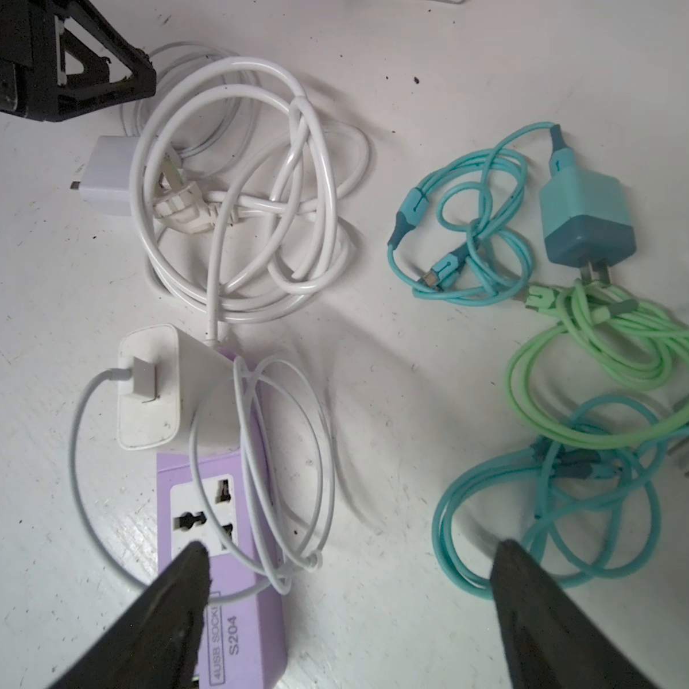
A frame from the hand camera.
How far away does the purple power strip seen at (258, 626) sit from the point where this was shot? 17.4 centimetres.
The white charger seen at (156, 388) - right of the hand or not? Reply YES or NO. NO.
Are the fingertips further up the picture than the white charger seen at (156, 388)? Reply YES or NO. NO.
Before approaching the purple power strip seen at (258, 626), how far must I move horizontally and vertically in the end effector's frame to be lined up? 4.1 centimetres left, 9.9 centimetres down.
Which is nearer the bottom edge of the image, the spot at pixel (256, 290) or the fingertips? The fingertips.
